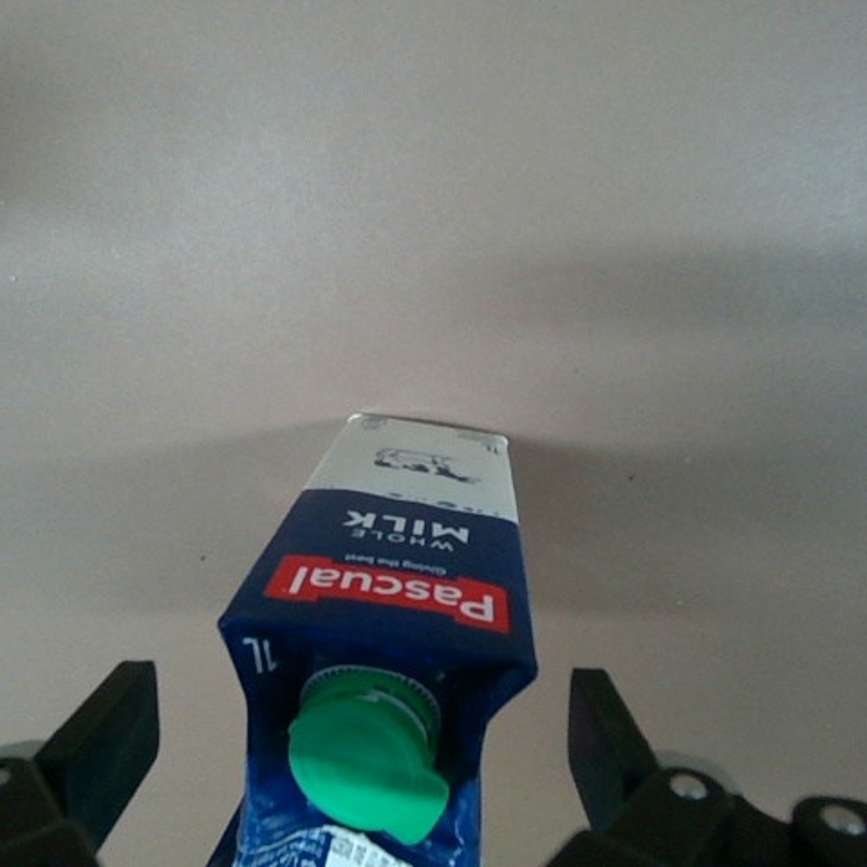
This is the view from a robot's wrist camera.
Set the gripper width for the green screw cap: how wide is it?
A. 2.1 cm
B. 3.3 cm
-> B. 3.3 cm
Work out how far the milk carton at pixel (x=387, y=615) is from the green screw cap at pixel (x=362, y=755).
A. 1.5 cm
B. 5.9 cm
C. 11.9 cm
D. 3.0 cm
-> D. 3.0 cm
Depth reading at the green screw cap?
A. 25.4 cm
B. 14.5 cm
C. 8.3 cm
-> B. 14.5 cm
